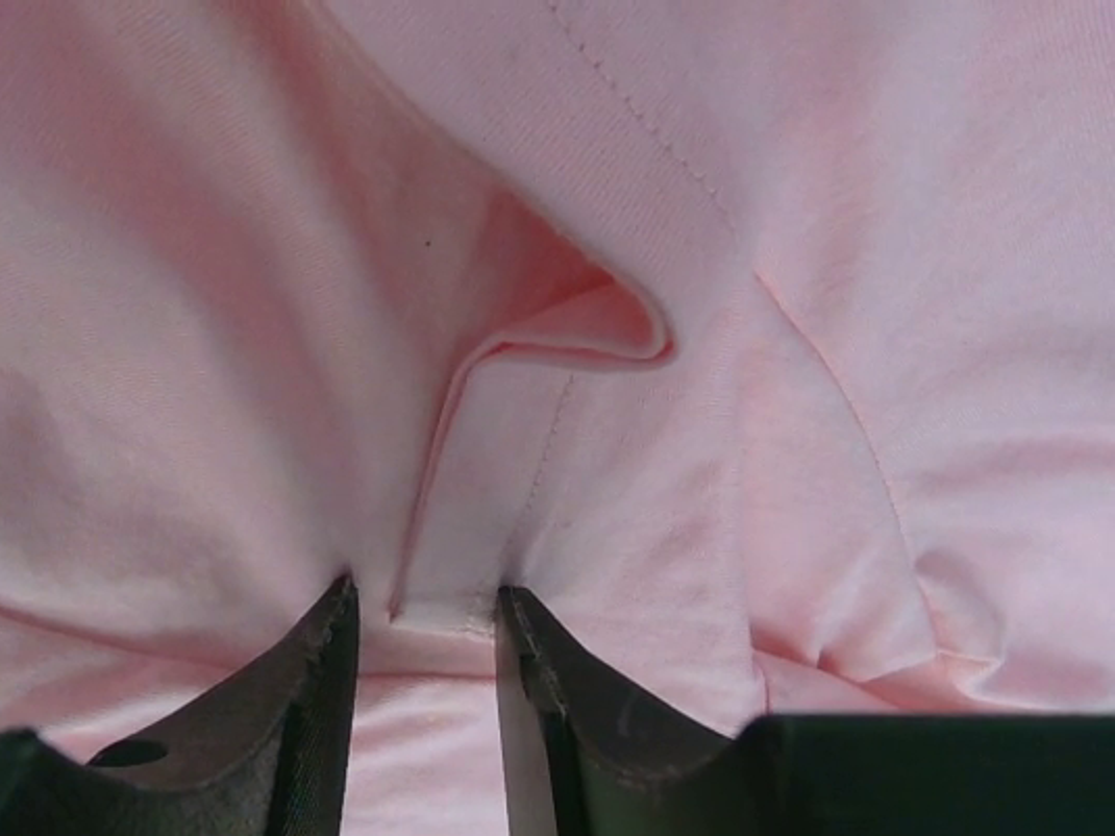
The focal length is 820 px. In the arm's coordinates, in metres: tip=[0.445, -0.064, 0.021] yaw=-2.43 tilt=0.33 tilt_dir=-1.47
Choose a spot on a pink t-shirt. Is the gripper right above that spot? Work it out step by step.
Pink t-shirt: pixel (94, 313)
Going straight down, the gripper lands at: (431, 604)
Offset right in the image ≈ -0.045 m
Offset up in the image ≈ 0.058 m
Image right, in the arm's axes = (cos(yaw), sin(yaw)) = (cos(-2.43), sin(-2.43)) = (-0.757, -0.653)
Image up, in the arm's axes = (-sin(yaw), cos(yaw)) = (0.653, -0.757)
Move = offset right × image right + offset up × image up = -0.045 × (-0.757, -0.653) + 0.058 × (0.653, -0.757) = (0.072, -0.015) m
Target = tip + move = (0.445, -0.064) + (0.072, -0.015) = (0.517, -0.079) m
Distance to move = √(0.072² + (-0.015)²) = 0.074 m
Lined up (within 0.02 m)? 0.074 ≥ 0.02, so no
